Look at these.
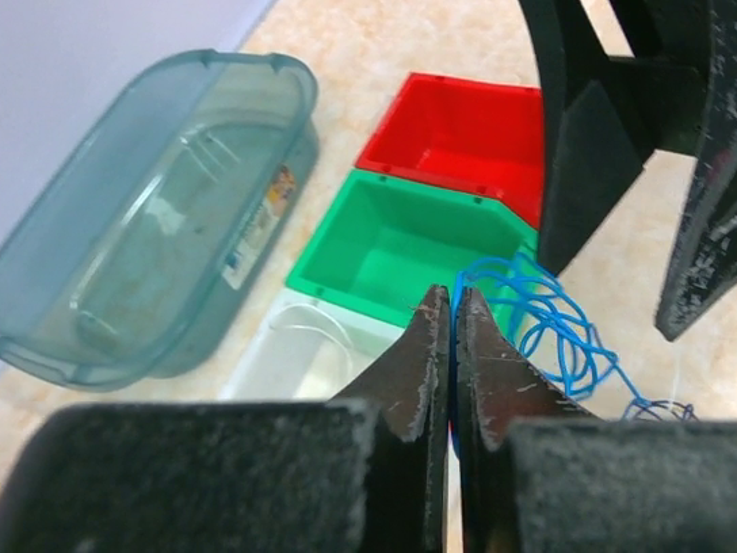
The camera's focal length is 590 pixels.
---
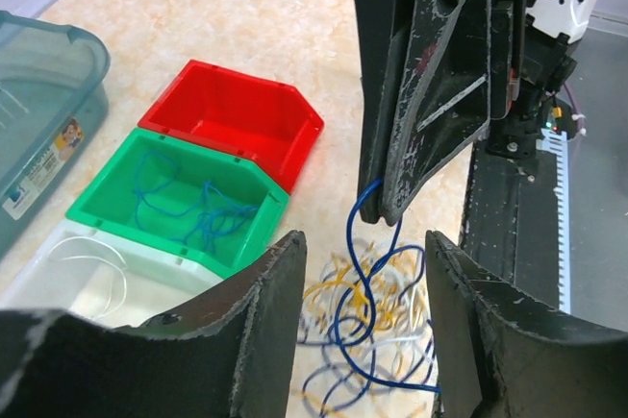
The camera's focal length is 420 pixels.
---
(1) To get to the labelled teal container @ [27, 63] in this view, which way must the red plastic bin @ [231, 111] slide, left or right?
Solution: left
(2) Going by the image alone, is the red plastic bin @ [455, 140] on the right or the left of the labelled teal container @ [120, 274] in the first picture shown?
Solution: right
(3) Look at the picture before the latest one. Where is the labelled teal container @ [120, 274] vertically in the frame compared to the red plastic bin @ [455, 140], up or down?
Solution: down
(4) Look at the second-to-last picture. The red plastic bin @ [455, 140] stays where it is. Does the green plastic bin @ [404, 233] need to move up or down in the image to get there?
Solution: up
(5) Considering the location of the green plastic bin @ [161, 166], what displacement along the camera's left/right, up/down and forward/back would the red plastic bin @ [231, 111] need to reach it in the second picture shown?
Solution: left: 60 millimeters, down: 77 millimeters, back: 70 millimeters
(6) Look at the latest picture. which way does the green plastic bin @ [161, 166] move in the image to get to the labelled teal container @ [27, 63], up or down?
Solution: up
